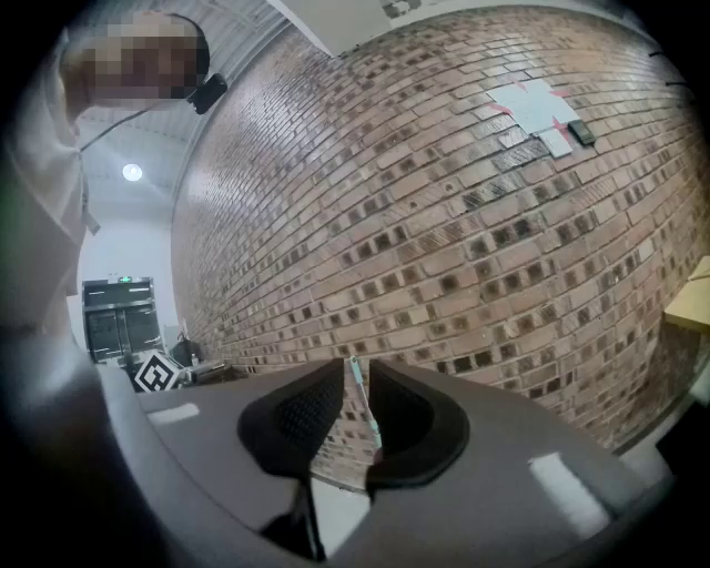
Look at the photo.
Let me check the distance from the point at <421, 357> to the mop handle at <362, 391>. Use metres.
0.27 metres
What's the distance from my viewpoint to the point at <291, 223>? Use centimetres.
I'd say 69 centimetres.
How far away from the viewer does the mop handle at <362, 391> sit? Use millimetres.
The camera is 563 millimetres from the mop handle at <362, 391>.
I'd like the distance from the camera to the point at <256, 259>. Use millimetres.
About 833 millimetres.
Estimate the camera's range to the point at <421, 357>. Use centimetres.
The camera is 46 centimetres from the point at <421, 357>.
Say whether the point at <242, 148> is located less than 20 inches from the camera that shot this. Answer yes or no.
No.
